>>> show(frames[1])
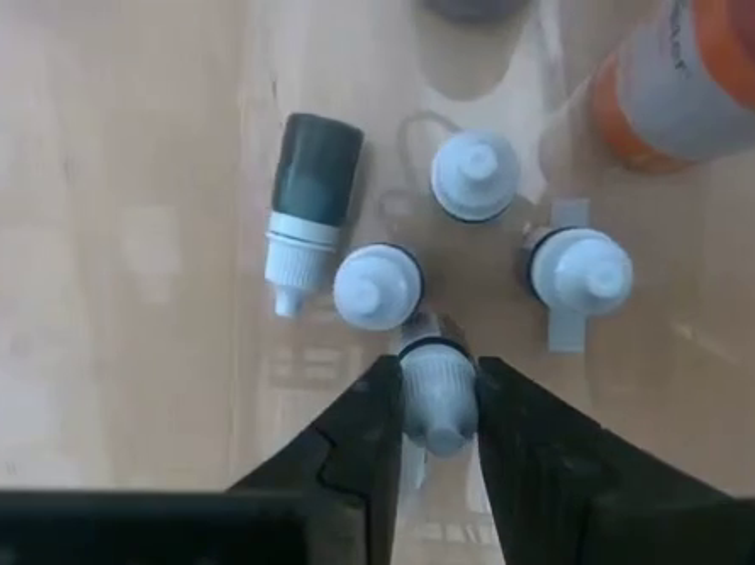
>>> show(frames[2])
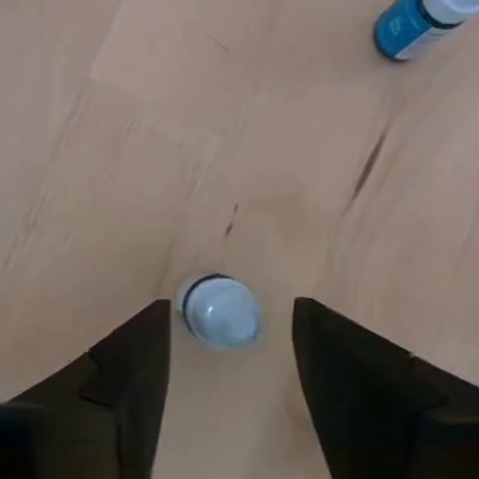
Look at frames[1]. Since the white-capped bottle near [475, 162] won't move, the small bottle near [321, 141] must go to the right in the image to meet it.
